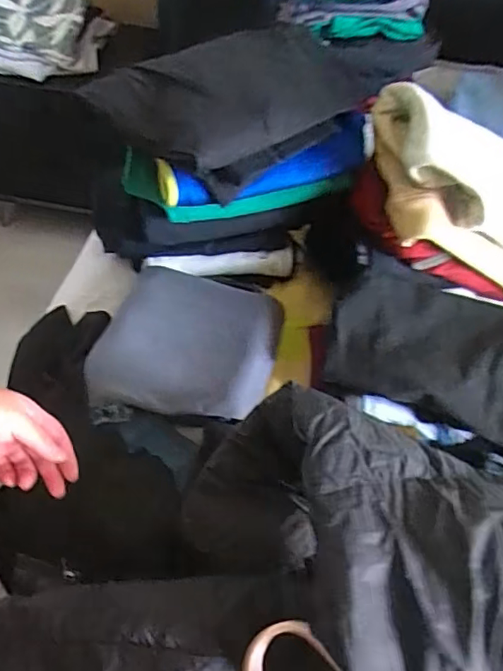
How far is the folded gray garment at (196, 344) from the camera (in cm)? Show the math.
Edges: (87, 356), (276, 356)
Actual size ~ 24.6 cm
Apparent size = 276 - 87 = 189 px
Focal length ~ 530 px
Depth = focal length * actual size / apparent size = 530 * 24.6 / 189 = 69.0 cm
